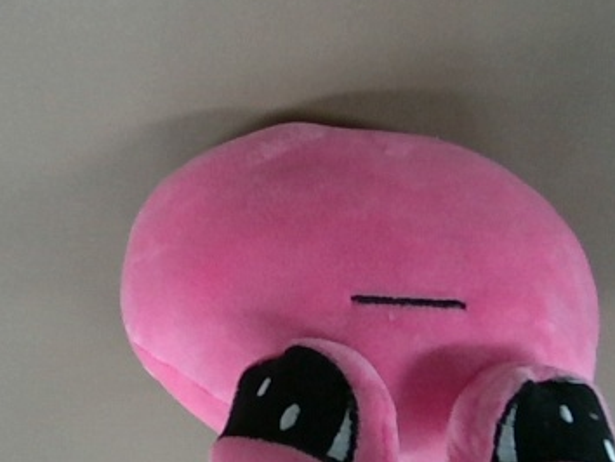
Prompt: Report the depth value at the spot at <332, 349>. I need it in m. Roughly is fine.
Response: I'd say 0.19 meters.

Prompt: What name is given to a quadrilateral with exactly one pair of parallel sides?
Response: A trapezoid (or trapezium)

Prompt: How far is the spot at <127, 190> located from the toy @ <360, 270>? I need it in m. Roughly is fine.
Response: About 0.16 meters apart.

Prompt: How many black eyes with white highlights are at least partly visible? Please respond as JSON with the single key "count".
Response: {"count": 2}

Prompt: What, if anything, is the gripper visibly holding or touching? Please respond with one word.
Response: Nothing

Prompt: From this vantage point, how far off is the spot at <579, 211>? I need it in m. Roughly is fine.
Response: Depth: 0.33 meters.

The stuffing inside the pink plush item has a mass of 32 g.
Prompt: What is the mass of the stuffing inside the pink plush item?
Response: The stuffing has a mass of 32 g.

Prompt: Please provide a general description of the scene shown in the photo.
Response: A soft, rounded pink plush toy appears against a plain greyish-beige surface. It has a short black line stitched on it and cartoon-like black eyes with white highlights near the bottom edge of the photo. A soft shadow falls on the surface beyond the toy.

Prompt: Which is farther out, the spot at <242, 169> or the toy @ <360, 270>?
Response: That's the spot at <242, 169>.

